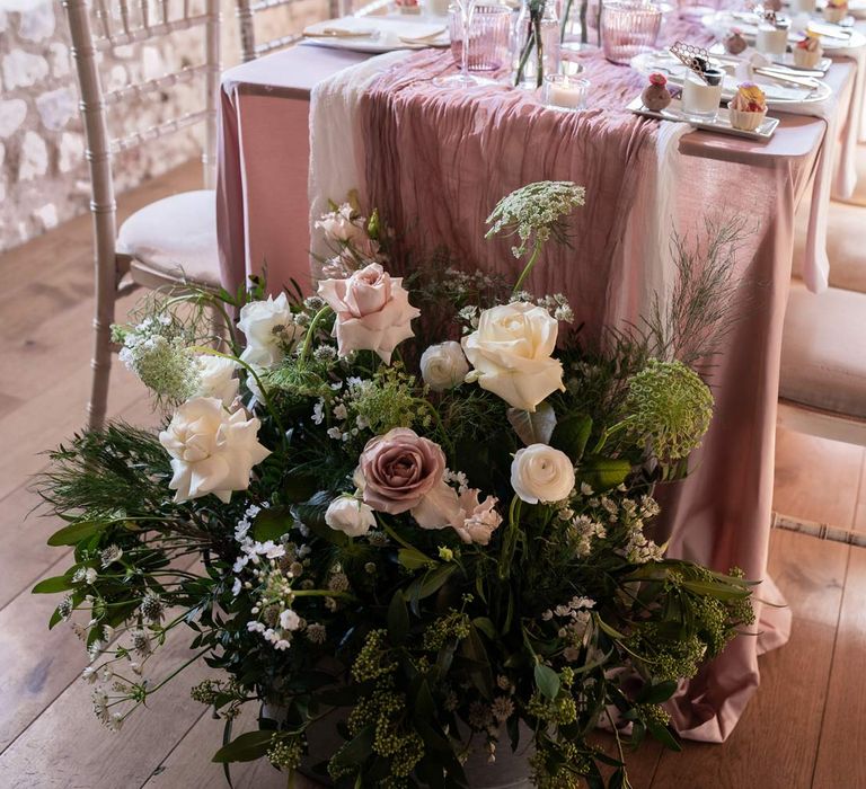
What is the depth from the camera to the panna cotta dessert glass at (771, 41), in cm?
172.1
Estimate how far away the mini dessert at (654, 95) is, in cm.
138.0
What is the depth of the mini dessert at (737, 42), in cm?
172.5
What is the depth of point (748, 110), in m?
1.34
